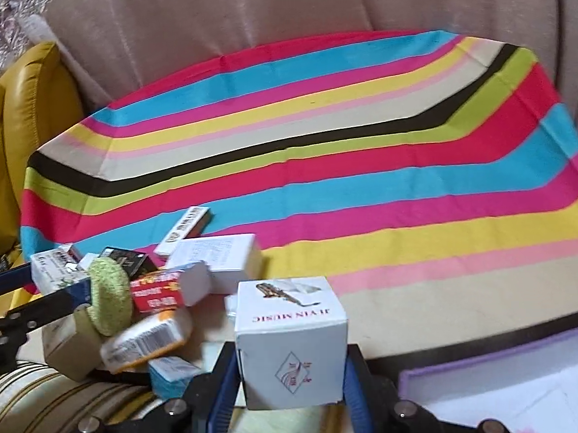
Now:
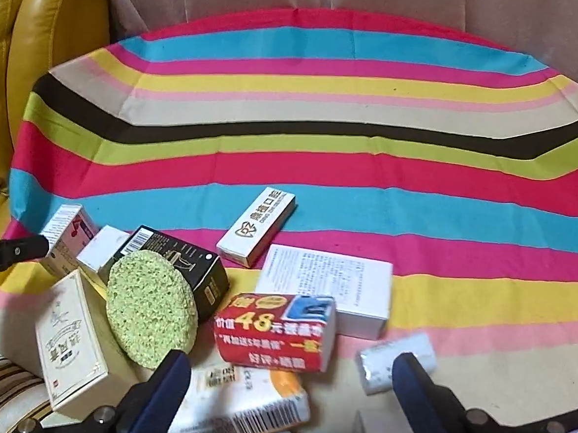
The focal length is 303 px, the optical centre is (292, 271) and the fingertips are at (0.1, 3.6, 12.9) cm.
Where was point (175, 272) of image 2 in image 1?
[116, 265]
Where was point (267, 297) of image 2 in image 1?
[166, 269]
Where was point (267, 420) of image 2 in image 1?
[155, 341]
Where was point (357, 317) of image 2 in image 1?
[222, 272]
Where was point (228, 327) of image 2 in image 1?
[136, 286]
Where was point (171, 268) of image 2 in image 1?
[115, 263]
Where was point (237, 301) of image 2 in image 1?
[147, 274]
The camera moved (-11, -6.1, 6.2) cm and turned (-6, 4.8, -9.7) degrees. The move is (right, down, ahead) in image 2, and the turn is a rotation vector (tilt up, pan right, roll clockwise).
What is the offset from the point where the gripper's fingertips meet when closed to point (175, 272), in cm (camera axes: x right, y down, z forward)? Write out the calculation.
In image 1: (116, 265)
Lens distortion: too large to triangulate
Depth ~ 17.0 cm
Right of the camera ~ -6.9 cm
Down from the camera ~ 0.1 cm
Offset = (right, down, depth) - fingertips = (-6.9, 0.1, 17.0) - (0.1, 3.6, 12.9) = (-7.0, -3.5, 4.1) cm
Between the fingers? no
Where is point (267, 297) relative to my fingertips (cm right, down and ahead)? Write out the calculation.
In image 1: (166, 269)
Lens distortion: too large to triangulate
Depth ~ 17.0 cm
Right of the camera = (x - centre x) * depth / focal length = (267 - 292) * 17.0 / 303 = -1.4 cm
Down from the camera = (y - centre y) * depth / focal length = (297 - 271) * 17.0 / 303 = 1.5 cm
Offset = (right, down, depth) - fingertips = (-1.4, 1.5, 17.0) - (0.1, 3.6, 12.9) = (-1.5, -2.1, 4.1) cm
Between the fingers? no
